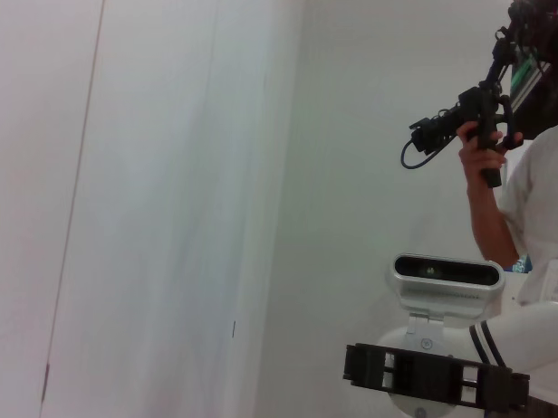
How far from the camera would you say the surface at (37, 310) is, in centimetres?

62.4 centimetres

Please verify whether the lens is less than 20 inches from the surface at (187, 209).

No

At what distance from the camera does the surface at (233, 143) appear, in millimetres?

1251 millimetres

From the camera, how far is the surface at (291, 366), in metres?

1.733 metres

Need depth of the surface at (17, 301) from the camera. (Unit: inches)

23.2 inches

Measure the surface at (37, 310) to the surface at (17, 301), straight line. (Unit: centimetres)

3.8 centimetres

